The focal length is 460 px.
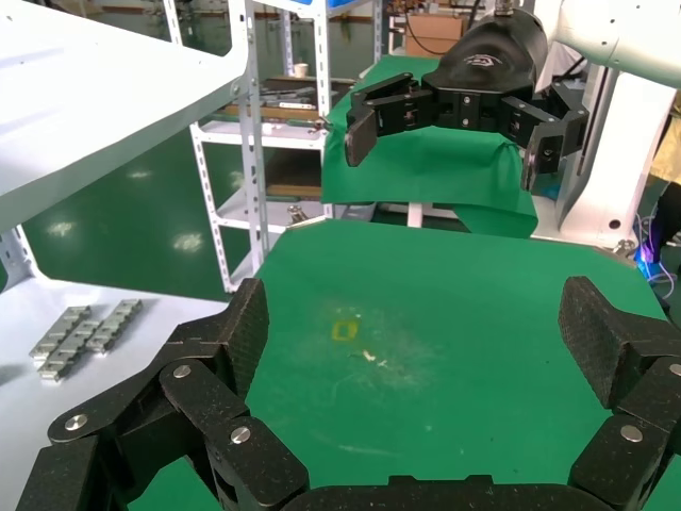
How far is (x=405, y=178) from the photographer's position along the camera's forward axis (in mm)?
1386

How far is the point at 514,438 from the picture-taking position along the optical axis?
45.9cm

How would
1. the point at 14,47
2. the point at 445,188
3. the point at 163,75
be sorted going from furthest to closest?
the point at 445,188
the point at 163,75
the point at 14,47

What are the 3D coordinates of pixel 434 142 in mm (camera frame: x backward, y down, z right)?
(-1347, -333, 279)

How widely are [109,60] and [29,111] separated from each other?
109mm

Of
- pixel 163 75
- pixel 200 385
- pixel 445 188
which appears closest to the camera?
pixel 200 385

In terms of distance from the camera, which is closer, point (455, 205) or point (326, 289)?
point (326, 289)

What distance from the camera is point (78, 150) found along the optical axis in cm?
38.7

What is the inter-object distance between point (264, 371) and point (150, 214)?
214.2cm

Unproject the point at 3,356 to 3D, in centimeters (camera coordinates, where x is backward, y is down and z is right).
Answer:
(-71.8, 14.9, -49.3)

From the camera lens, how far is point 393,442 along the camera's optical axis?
0.459m

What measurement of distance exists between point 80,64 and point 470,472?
529mm

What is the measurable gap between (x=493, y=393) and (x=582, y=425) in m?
0.097

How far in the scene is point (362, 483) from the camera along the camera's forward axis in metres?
0.421

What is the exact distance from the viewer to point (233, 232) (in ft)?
7.382

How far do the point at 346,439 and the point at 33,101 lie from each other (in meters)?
0.407

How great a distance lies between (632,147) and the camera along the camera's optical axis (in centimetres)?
158.3

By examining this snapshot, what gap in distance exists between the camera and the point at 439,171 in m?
1.373

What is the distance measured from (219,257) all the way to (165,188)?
1.068m

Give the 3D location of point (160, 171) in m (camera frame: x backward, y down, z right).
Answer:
(-2.909, -0.506, -1.085)

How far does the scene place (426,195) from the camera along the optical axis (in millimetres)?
1386

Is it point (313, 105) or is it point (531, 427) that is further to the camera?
point (313, 105)

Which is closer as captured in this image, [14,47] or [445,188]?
[14,47]
